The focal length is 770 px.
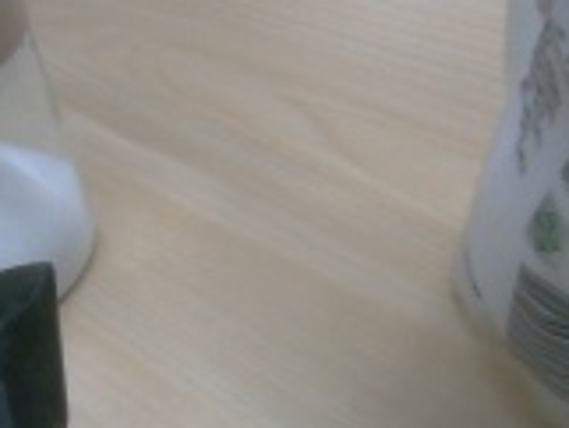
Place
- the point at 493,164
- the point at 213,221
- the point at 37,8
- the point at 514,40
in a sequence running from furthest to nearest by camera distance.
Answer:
1. the point at 37,8
2. the point at 213,221
3. the point at 493,164
4. the point at 514,40

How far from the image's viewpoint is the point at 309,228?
0.811ft

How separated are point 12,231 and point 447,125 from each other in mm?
157

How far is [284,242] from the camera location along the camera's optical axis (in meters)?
0.243

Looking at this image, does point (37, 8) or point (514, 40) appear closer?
point (514, 40)

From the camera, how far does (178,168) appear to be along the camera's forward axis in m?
0.276

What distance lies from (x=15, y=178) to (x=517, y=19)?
12.9 cm

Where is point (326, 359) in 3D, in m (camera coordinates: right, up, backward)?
(0.012, -0.039, -0.207)

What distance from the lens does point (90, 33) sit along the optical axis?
35.4cm

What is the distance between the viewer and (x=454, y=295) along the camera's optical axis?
0.726 feet

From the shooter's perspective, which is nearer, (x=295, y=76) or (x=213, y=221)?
(x=213, y=221)

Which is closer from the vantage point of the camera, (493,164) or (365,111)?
(493,164)

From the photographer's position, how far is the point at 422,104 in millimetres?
294

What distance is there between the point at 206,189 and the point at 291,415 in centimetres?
9.7

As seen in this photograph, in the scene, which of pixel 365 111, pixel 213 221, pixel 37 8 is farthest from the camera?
pixel 37 8

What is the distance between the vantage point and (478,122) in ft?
0.926

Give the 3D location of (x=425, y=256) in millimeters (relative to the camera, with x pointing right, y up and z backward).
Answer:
(43, -13, -233)

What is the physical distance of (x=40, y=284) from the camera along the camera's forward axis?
0.090m

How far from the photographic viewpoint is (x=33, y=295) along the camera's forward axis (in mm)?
87

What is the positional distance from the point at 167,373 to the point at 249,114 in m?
0.122

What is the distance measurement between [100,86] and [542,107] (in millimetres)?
206

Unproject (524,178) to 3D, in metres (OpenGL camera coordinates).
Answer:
(0.054, 0.008, -0.172)

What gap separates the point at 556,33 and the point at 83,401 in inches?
5.77
